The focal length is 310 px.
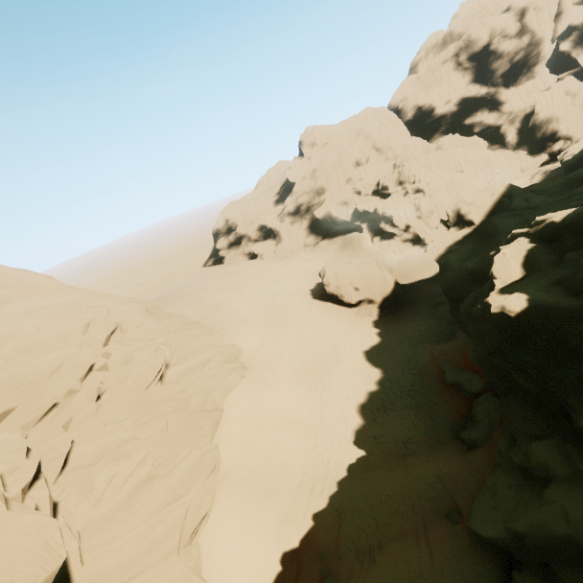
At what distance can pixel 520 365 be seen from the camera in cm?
1287

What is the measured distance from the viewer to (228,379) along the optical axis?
2356 cm

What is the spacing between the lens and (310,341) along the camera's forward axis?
31.3m

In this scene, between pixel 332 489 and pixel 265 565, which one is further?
pixel 332 489

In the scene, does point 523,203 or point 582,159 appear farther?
point 582,159

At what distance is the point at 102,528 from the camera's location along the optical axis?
1057 centimetres

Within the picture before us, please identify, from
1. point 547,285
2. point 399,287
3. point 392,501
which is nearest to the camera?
point 547,285

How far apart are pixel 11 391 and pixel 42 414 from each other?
140 cm

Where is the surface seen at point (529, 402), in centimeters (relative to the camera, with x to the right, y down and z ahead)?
(1005, 465, 1313)

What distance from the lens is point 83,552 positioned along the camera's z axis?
9408 millimetres

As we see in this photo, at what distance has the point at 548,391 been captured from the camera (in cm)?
1209

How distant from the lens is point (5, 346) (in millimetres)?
13187

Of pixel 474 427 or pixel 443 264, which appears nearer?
pixel 474 427

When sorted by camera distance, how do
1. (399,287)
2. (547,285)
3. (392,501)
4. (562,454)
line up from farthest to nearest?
(399,287) > (392,501) > (547,285) > (562,454)

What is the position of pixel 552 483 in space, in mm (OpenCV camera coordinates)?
(9421, 6914, 11291)

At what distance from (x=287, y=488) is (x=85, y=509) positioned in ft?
33.0

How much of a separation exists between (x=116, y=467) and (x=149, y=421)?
3657 mm

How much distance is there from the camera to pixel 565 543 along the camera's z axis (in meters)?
10.1

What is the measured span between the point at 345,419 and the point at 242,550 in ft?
37.1

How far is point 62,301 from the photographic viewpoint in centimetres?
1952

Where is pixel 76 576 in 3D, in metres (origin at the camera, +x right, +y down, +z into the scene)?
(-5.89, 7.79, 8.49)

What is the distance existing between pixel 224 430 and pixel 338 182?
65.4 meters

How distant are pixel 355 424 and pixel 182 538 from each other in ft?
44.4
